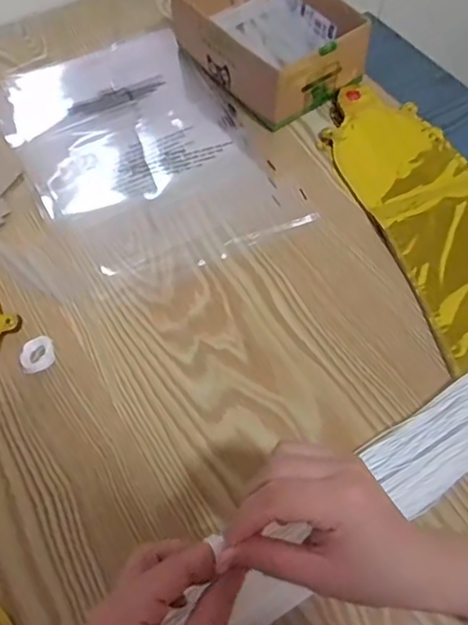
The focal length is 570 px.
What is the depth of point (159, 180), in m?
0.553
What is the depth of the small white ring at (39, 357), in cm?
44.0
